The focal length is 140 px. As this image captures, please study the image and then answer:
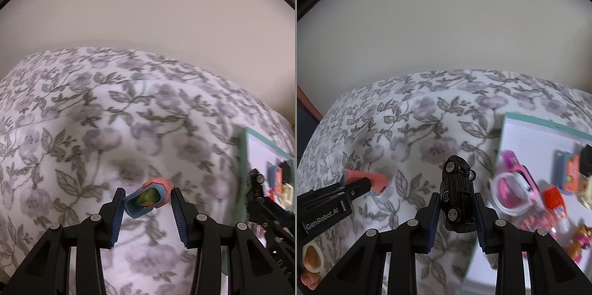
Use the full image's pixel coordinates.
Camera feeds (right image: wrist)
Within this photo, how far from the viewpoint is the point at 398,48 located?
0.39 metres

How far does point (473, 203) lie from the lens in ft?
0.34

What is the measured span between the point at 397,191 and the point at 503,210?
0.575ft

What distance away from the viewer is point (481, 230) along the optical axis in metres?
0.07

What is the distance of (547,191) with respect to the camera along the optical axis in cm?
14.7

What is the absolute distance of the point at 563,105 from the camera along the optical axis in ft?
0.78

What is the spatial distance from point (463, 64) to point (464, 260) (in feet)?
1.58

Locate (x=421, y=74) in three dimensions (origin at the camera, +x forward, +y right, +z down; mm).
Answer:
(422, -79, -246)

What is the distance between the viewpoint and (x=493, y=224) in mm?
73

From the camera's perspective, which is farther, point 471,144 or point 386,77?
point 386,77

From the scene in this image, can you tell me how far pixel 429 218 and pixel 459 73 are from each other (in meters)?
0.40

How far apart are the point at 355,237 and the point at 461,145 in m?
0.28

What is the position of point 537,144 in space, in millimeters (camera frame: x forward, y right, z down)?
(205, 161, -8)

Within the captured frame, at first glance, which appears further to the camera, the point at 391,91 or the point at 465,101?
the point at 391,91

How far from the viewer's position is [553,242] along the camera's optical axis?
0.04m

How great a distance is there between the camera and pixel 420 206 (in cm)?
20.4

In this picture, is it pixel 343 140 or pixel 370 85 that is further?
pixel 370 85
